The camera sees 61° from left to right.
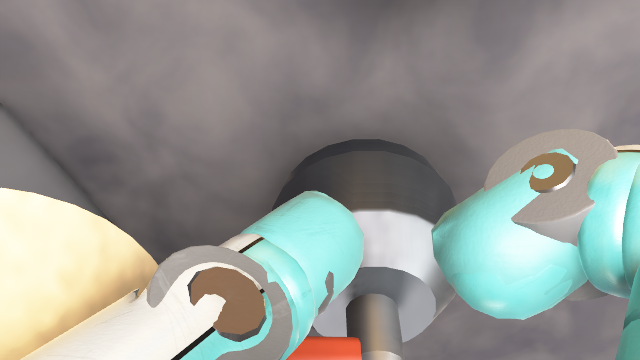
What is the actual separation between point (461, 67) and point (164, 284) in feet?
0.47

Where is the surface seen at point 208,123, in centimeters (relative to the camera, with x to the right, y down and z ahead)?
(-4.2, -2.1, 20.5)

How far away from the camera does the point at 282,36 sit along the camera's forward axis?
0.18 meters

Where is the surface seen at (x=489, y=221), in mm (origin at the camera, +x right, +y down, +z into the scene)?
(27, 7, 85)

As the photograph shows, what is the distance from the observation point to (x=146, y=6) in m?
0.18

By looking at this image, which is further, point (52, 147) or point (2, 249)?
point (52, 147)

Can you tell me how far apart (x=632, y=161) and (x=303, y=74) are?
0.13 meters

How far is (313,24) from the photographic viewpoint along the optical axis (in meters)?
0.18

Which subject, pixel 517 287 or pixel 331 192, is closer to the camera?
pixel 517 287

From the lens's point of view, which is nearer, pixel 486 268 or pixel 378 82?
pixel 486 268

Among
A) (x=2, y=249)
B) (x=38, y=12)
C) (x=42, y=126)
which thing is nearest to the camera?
(x=2, y=249)

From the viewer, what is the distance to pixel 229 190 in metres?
0.23

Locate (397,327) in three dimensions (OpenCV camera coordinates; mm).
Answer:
(25, 47, 173)

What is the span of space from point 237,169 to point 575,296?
15.0cm

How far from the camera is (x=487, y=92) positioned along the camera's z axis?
0.20 meters

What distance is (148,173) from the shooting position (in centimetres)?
21.9

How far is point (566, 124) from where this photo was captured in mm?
204

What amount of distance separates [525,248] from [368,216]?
9.4cm

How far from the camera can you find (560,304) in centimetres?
26.9

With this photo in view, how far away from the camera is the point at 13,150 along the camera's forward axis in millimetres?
195

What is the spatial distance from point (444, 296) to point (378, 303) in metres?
0.03

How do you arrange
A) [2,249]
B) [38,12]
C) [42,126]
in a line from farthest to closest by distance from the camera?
[42,126] → [38,12] → [2,249]

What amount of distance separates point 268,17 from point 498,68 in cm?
8.2
